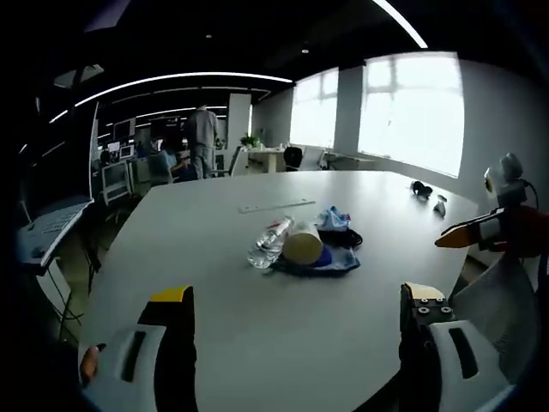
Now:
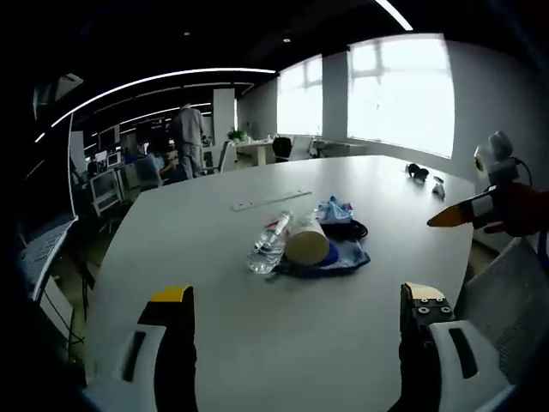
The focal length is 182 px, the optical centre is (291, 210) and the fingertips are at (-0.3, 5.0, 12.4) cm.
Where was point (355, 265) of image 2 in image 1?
[345, 269]
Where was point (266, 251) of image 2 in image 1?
[265, 249]
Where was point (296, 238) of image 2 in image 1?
[293, 239]
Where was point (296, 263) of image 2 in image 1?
[292, 262]
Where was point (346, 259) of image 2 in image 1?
[338, 263]
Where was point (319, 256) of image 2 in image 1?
[313, 257]
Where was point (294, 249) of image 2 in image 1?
[291, 249]
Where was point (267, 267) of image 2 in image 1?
[265, 263]
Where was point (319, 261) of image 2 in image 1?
[313, 262]
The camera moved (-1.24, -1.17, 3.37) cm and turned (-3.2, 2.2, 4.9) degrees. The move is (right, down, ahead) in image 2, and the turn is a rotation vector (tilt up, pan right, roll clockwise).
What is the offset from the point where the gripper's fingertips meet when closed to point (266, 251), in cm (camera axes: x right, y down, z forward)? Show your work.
Same point in image 1: (265, 249)
Lens distortion: small
Without the rotation = (265, 249) rotated by (3.2, -2.2, -4.9) degrees = (261, 241)
Shift in y = 241 - 251 = -10 px
Pixels from centre = 241 - 210 = 31 px
Depth = (focal length * move down - pixels from centre * move ahead) / shift = (182 * (-1.17) - 31 * 3.37) / (-10) = (-212.94 - 104.47) / (-10) = -317.41 / (-10) = 31.7 cm
Right of the camera ~ -4.6 cm
Down from the camera ~ 7.3 cm
Offset = (right, down, depth) - fingertips = (-4.6, 7.3, 31.7) - (-0.3, 5.0, 12.4) = (-4.3, 2.3, 19.3) cm
Between the fingers? no
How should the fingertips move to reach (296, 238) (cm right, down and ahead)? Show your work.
Same point in image 1: (293, 239)
Lens distortion: small
Without the rotation = (293, 239) rotated by (3.2, -2.2, -4.9) degrees = (288, 229)
Shift in y = 229 - 238 = -9 px, too small to triangulate
Depth by eye ~ 28.8 cm
Right of the camera = (x - centre x) * depth / focal length = (296 - 291) * 28.8 / 182 = 0.8 cm
Down from the camera = (y - centre y) * depth / focal length = (238 - 210) * 28.8 / 182 = 4.4 cm
Offset = (right, down, depth) - fingertips = (0.8, 4.4, 28.8) - (-0.3, 5.0, 12.4) = (1.1, -0.6, 16.4) cm
Between the fingers? no
